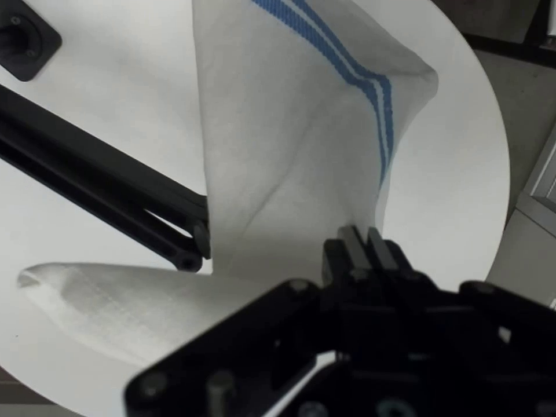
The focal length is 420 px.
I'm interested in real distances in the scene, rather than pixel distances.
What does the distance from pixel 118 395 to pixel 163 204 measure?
0.569 meters

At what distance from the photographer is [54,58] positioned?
527mm

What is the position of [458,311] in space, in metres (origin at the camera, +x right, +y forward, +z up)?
(0.044, 0.104, -0.026)

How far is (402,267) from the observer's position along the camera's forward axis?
5.39 inches

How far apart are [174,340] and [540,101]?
157.2 centimetres

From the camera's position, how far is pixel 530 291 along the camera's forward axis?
4.863 feet

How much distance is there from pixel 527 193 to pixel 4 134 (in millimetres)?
1645

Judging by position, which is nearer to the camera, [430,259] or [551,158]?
[430,259]

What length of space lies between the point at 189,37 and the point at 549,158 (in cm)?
137.9

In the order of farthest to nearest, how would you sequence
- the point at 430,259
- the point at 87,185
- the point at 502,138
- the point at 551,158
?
1. the point at 551,158
2. the point at 430,259
3. the point at 502,138
4. the point at 87,185

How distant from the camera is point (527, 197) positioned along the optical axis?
153.9cm

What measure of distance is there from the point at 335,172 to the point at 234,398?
12.3 cm

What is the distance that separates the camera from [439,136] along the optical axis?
2.043ft

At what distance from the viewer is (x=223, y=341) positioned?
0.099 meters

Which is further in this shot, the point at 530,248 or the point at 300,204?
the point at 530,248

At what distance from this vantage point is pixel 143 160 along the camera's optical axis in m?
0.595

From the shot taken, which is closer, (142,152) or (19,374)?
(142,152)

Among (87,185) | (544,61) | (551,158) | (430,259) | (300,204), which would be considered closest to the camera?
(300,204)

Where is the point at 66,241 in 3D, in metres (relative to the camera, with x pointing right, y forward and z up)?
(-0.316, 0.639, -0.049)

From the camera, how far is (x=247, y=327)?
0.104m

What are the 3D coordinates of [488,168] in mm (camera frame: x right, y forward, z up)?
(324, 654, 61)

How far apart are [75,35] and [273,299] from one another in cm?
52.7

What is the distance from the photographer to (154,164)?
0.599 m
